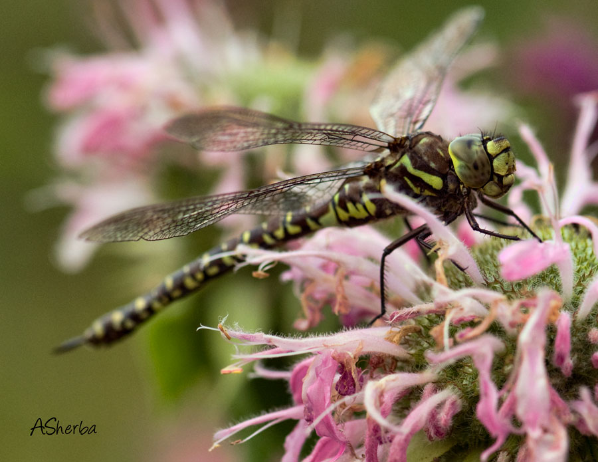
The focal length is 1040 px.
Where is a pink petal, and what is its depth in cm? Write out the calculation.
Pixel: (535, 367)
Opposite edges: (529, 434), (541, 289)
Apparent span = sqrt((541 - 529)^2 + (434 - 289)^2) = 145 px
Actual span ≈ 1.8 cm
Distance from the camera = focal length * actual span / apparent span = 1040 * 1.8 / 145 = 12.9 cm
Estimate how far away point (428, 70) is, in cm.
19.2
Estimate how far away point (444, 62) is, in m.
0.190
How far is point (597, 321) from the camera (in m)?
0.148
